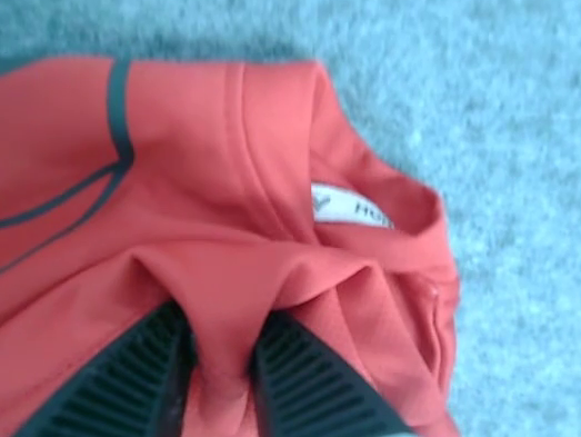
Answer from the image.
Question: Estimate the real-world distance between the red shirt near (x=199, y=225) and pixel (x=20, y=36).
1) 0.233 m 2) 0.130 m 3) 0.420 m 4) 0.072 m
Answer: 4) 0.072 m

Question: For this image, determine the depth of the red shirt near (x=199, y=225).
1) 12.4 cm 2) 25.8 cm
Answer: 1) 12.4 cm

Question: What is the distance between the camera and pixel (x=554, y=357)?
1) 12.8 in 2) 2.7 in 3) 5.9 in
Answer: 3) 5.9 in

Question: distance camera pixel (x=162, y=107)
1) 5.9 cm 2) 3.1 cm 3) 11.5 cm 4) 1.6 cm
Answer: 3) 11.5 cm

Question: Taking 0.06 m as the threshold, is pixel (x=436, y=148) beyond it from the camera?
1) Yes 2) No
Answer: 1) Yes

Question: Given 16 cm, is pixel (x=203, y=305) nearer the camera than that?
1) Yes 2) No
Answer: 1) Yes

